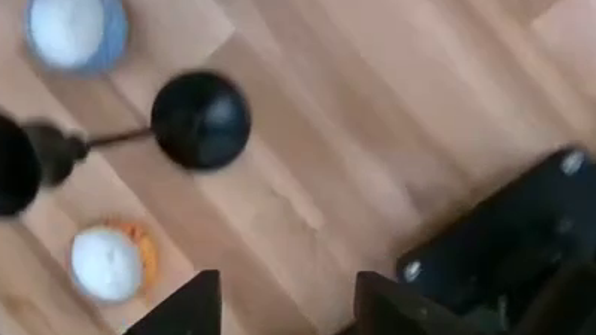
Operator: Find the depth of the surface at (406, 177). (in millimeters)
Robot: 316 millimeters.
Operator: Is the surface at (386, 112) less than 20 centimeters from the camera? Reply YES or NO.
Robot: NO
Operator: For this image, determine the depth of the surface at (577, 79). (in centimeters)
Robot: Approximately 30.0 centimeters.
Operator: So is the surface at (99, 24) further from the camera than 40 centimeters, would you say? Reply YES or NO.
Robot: NO
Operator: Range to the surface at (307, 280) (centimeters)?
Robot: Around 33.3 centimeters.
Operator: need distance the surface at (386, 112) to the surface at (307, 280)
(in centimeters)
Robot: About 12.4 centimeters.
